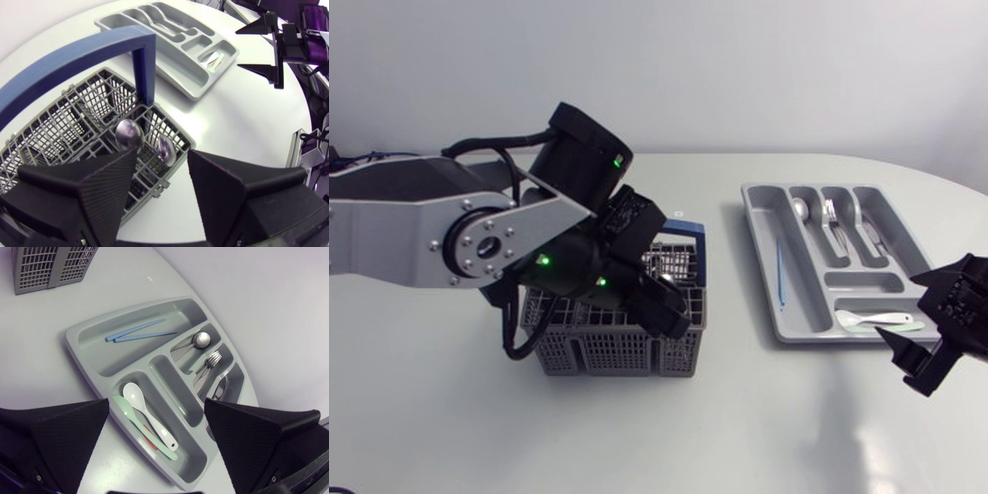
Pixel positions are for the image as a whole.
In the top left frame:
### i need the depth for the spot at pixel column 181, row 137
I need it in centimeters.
That's 16.4 cm.

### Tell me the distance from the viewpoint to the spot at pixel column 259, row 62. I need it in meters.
The camera is 0.465 m from the spot at pixel column 259, row 62.

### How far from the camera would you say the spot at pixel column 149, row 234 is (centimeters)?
20.0 cm.

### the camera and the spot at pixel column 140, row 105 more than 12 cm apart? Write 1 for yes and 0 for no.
1

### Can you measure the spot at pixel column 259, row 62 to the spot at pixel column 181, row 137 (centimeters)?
Straight line: 50.7 cm.

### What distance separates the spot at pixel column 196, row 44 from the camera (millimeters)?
Roughly 407 mm.

